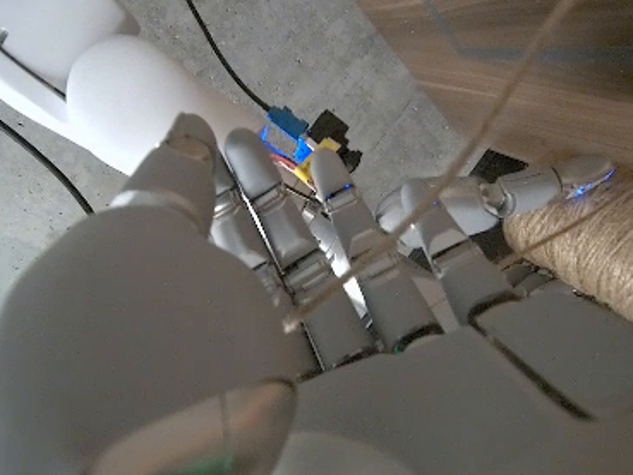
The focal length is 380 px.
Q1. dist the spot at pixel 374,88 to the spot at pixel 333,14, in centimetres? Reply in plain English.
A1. Going straight from the spot at pixel 374,88 to the spot at pixel 333,14 covers 14.9 cm.

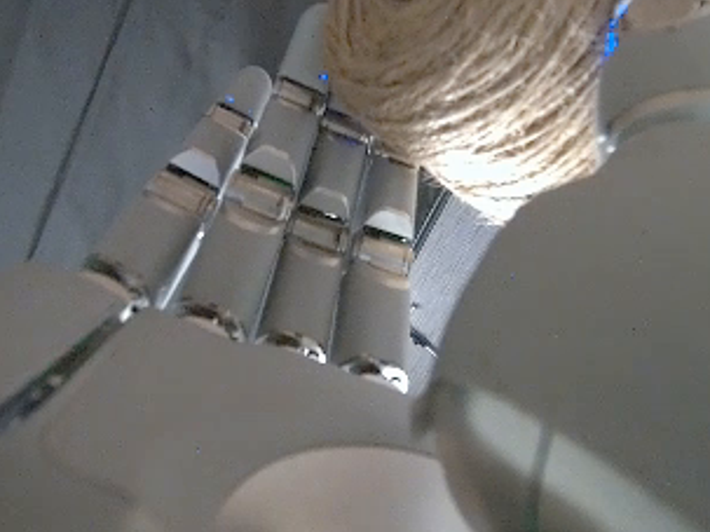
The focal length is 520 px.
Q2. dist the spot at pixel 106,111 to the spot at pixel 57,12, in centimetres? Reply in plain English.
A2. Going straight from the spot at pixel 106,111 to the spot at pixel 57,12 covers 11.2 cm.

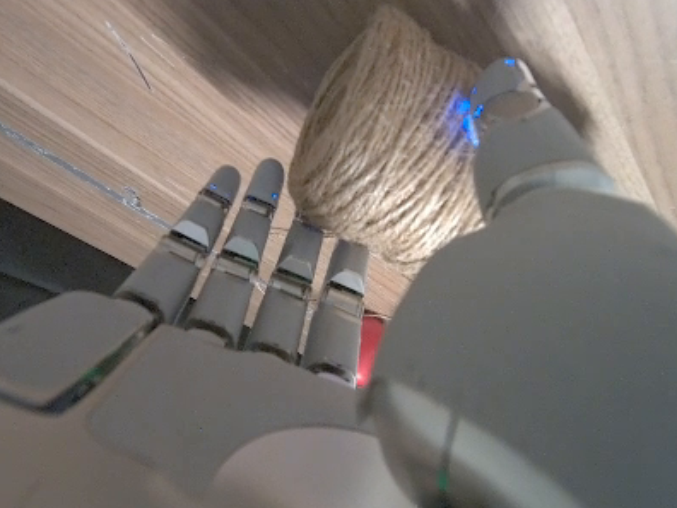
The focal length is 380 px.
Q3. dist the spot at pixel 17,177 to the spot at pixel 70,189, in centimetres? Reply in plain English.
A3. Going straight from the spot at pixel 17,177 to the spot at pixel 70,189 covers 8.0 cm.

